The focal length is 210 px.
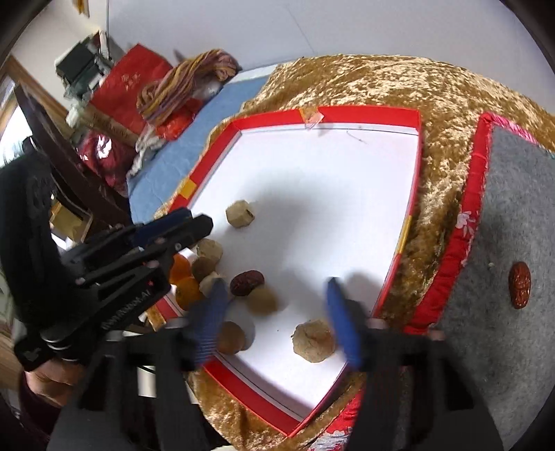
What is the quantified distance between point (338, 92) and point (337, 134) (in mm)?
85

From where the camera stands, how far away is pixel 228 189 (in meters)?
0.248

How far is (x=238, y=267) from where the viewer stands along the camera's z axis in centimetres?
18.4

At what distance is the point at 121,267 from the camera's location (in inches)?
3.83

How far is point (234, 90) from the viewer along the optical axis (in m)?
0.442

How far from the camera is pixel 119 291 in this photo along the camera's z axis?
0.081m

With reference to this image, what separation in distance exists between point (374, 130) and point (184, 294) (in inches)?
9.25

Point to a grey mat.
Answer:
[520, 222]

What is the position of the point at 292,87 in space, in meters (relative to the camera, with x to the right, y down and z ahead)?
(0.027, -0.221, 0.278)

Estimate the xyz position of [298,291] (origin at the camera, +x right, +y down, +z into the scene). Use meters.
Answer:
(0.017, 0.044, 0.147)

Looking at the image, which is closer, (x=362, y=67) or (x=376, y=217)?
(x=376, y=217)

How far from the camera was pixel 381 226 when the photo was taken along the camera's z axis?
0.138m

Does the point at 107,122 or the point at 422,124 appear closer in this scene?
the point at 422,124

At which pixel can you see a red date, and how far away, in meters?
[247,283], 0.154 meters

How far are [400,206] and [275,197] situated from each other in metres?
0.113

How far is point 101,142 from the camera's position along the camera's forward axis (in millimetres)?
571

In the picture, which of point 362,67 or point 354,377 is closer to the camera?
point 354,377

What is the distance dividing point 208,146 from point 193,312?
32.2 centimetres

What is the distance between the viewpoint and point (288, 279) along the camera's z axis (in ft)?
0.511
